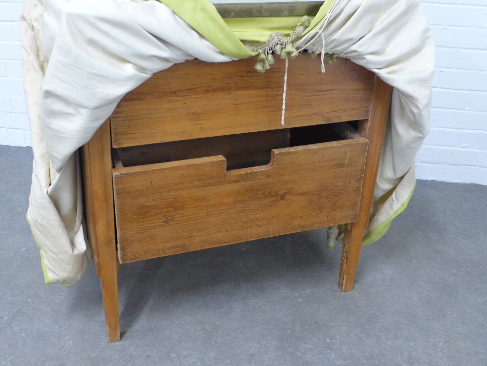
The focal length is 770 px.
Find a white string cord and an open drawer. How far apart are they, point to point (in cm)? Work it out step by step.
White string cord: at (285, 91), depth ≈ 191.7 cm
Open drawer: at (235, 190), depth ≈ 198.2 cm
Offset across the image ≈ 27.7 cm
Depth offset = 198.2 − 191.7 = 6.5 cm
Straight-line distance = √(offset across the image² + depth offset²) = √(27.7² + 6.5²) = 28.5 cm
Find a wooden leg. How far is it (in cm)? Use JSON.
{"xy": [102, 223], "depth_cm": 192.0}
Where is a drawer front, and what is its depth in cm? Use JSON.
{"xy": [239, 99], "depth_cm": 189.3}
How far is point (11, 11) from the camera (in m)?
2.965
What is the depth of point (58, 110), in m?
1.709
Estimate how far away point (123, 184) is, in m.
1.857
